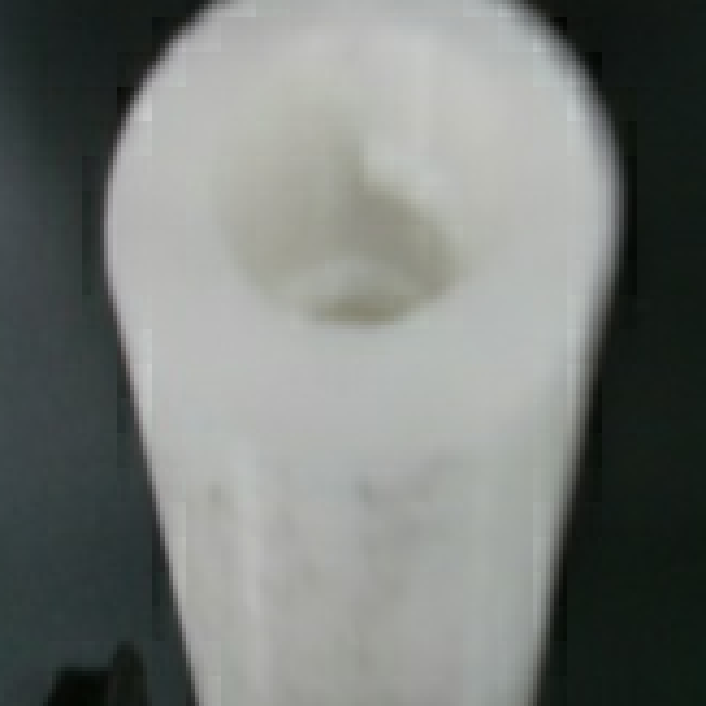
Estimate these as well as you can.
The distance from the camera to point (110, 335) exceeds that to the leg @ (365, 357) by 48 mm.
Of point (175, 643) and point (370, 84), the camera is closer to point (370, 84).
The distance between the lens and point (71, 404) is 104 mm.
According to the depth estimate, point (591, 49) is 87 mm from the camera.
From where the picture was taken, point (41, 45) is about 87 mm away.
